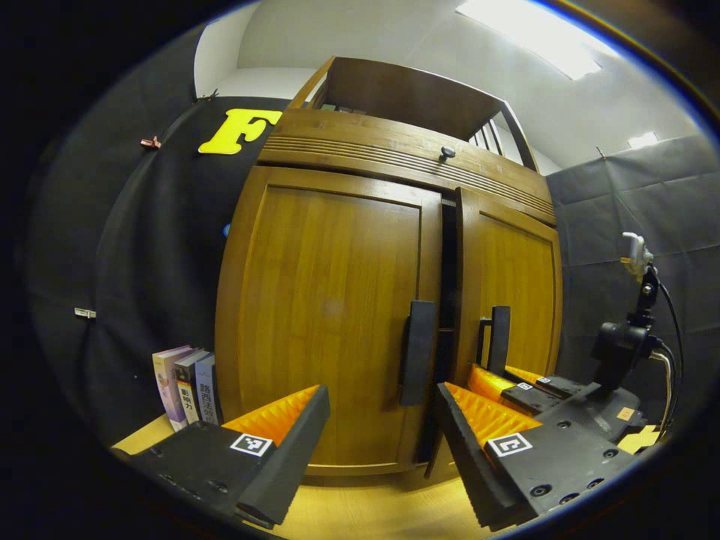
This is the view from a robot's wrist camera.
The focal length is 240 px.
Where along the depth axis is the spot at pixel x=382, y=143, counting from the camera, in millimeters?
Answer:
333mm
How far apart, point to point, are the spot at pixel x=382, y=143 and the spot at pixel x=344, y=156, in millimeters?
Answer:
72mm
What depth does the camera see the spot at pixel x=352, y=187 at, in millimeters?
Answer:
309mm
In terms of distance to the camera, which is greater: the spot at pixel x=316, y=325 or the spot at pixel x=344, y=156?
Answer:
The spot at pixel x=344, y=156
Depth check: is the spot at pixel x=334, y=204 in front of the spot at pixel x=565, y=155 from the camera's point of view?
Answer:
Yes
